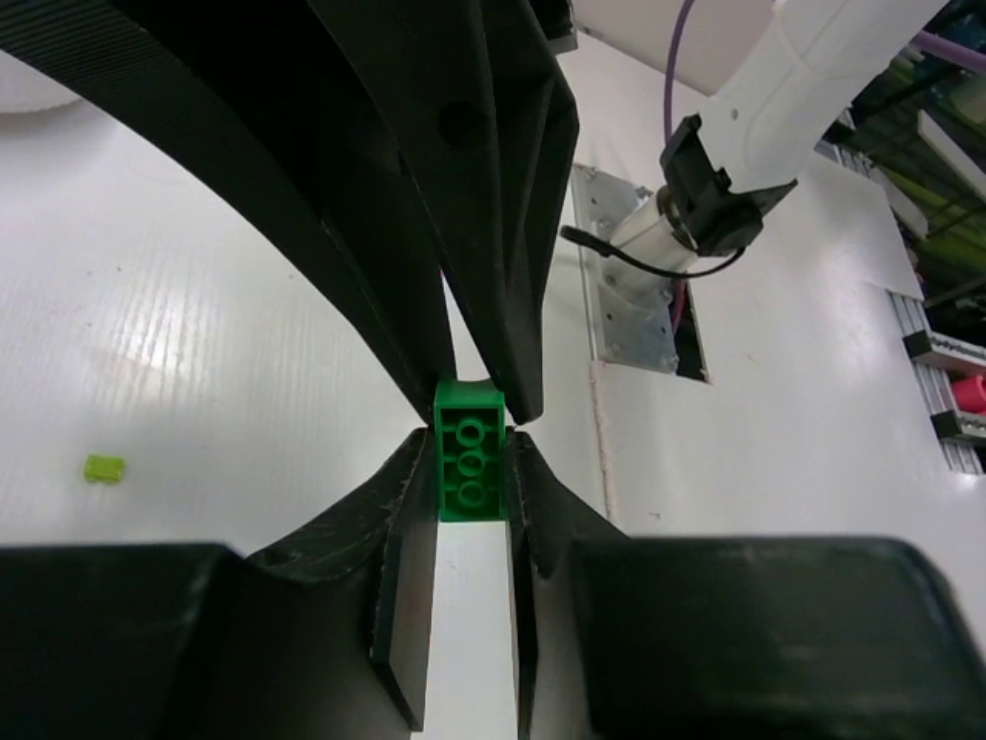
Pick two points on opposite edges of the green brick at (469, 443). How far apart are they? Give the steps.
True span ≈ 3.4 cm
Opposite edges: (469, 383), (469, 521)
Span in pixels = 521 − 383 = 138 px
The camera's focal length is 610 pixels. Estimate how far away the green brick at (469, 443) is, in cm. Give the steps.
Distance = focal length × true span ÷ span in pixels = 610 × 3.4 ÷ 138 = 15.0 cm
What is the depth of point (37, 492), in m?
0.280
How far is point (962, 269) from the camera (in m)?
3.178
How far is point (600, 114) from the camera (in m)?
0.613
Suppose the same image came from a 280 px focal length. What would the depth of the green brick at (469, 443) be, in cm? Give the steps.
Distance = focal length × true span ÷ span in pixels = 280 × 3.4 ÷ 138 = 6.9 cm
